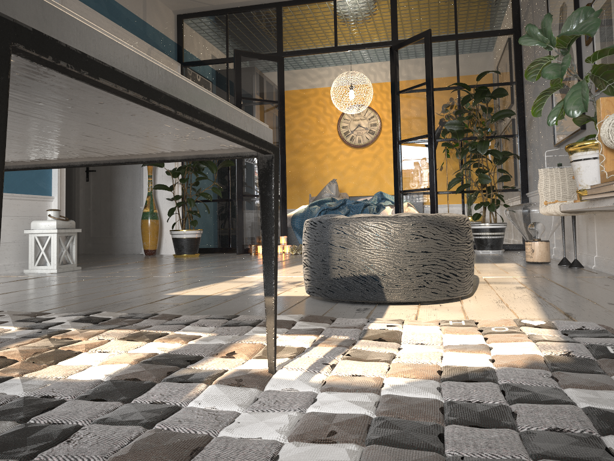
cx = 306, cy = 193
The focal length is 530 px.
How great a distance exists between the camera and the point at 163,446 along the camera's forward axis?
698 mm

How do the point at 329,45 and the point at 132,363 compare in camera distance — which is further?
the point at 329,45

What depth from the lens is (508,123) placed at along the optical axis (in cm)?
569

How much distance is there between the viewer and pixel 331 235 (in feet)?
6.78

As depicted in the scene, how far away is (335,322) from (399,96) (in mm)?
4667

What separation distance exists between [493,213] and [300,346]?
4856 mm

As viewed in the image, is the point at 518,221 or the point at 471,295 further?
the point at 518,221

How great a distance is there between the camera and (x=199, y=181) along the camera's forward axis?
6.51 metres

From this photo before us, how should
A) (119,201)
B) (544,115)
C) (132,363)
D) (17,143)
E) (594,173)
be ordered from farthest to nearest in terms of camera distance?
(119,201), (544,115), (594,173), (132,363), (17,143)

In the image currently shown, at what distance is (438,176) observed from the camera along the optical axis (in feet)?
19.2

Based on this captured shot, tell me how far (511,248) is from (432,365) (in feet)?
16.2

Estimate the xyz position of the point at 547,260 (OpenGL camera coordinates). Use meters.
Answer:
(1.70, -0.47, -3.75)

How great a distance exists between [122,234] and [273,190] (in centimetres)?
641

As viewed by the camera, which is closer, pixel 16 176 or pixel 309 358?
pixel 309 358

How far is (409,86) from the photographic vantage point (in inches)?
227

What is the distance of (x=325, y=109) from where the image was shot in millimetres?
8913

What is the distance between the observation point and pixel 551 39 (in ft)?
8.41

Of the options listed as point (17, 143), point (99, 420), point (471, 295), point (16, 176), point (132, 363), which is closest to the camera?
point (99, 420)

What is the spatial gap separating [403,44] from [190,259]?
3.25 metres

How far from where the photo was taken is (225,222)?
6.40m

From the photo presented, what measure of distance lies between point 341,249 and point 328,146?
6.92m

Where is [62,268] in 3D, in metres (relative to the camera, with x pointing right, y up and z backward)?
(-1.85, -0.56, -4.00)

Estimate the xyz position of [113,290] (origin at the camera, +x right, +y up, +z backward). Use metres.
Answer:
(-0.98, -0.49, -2.69)
